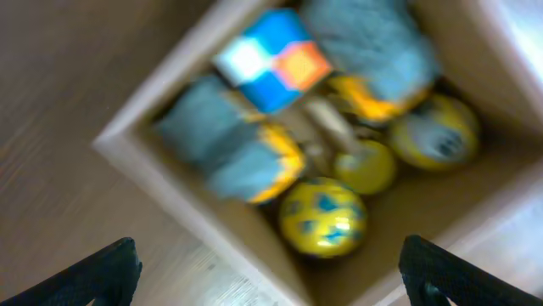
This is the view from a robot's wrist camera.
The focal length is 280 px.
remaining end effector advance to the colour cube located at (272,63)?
11.8 centimeters
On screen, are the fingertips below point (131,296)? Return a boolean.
false
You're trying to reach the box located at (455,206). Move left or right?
right
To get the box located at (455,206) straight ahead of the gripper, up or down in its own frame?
down
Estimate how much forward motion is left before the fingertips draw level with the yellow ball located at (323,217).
8.8 centimeters
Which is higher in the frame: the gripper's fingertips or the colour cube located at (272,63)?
the colour cube located at (272,63)
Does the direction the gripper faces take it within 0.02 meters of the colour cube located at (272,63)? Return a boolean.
false
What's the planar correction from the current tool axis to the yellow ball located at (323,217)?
right by 3.7 centimeters / down by 5.6 centimeters
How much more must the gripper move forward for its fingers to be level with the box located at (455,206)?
7.8 centimeters
